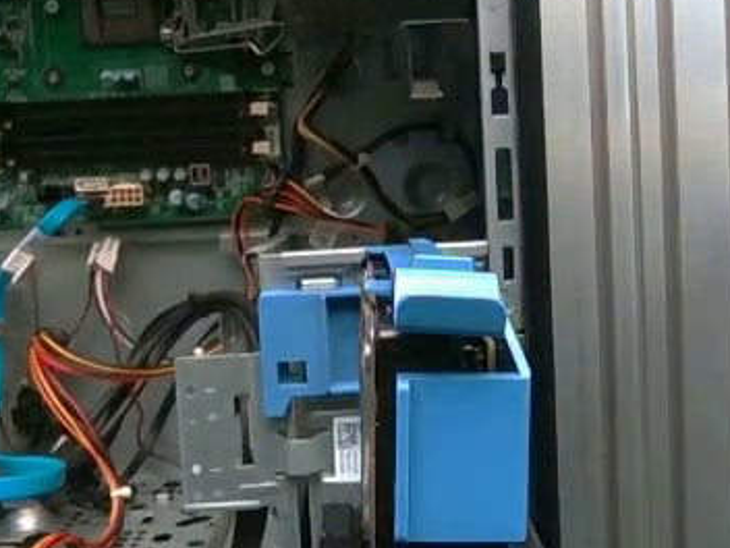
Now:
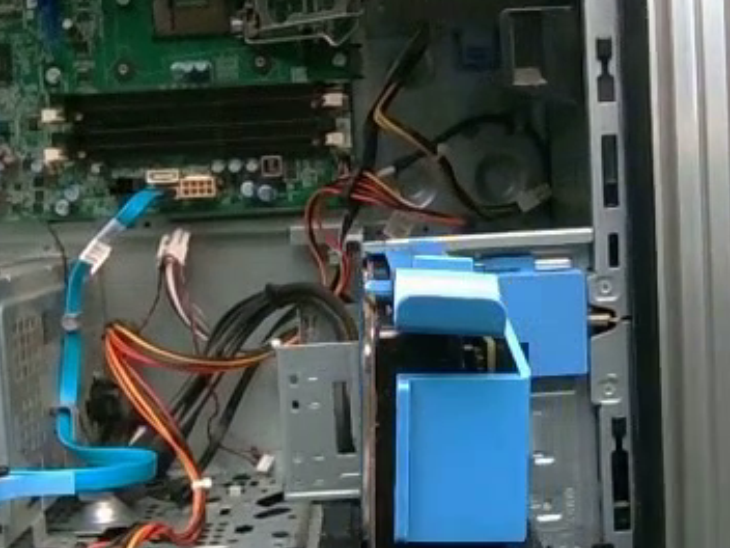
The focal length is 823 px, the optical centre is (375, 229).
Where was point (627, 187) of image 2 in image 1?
[521, 201]
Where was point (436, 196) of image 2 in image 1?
[367, 204]
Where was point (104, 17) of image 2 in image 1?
[34, 25]
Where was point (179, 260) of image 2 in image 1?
[107, 268]
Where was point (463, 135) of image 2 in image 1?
[392, 144]
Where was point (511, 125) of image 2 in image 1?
[441, 133]
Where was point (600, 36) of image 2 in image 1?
[494, 49]
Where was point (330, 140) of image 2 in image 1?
[257, 148]
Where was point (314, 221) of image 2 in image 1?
[241, 229]
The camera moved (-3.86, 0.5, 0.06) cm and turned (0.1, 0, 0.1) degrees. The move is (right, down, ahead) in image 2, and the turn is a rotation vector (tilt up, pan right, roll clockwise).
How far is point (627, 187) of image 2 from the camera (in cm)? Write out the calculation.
In image 1: (521, 201)
Lens distortion: small
Corrected for the turn = (521, 201) rotated by (-0.1, 0, -0.1) degrees = (521, 202)
Shift in x = 521 - 627 = -106 px
Pixels from centre = 521 - 375 = 146 px
Depth = (focal length * move right - pixels from centre * move ahead) / shift = (823 * (-3.86) - 146 * 0.06) / (-106) = (-3176.78 - 8.76) / (-106) = -3185.54 / (-106) = 30.1 cm
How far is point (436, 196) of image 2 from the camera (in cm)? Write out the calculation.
In image 1: (367, 204)
Lens distortion: small
Corrected for the turn = (367, 204) rotated by (-0.1, 0, -0.1) degrees = (367, 205)
Shift in x = 367 - 436 = -69 px
Pixels from centre = 367 - 375 = -8 px
Depth = (focal length * move right - pixels from centre * move ahead) / shift = (823 * (-3.86) - (-8) * 0.06) / (-69) = (-3176.78 - (-0.48)) / (-69) = -3176.3 / (-69) = 46.0 cm
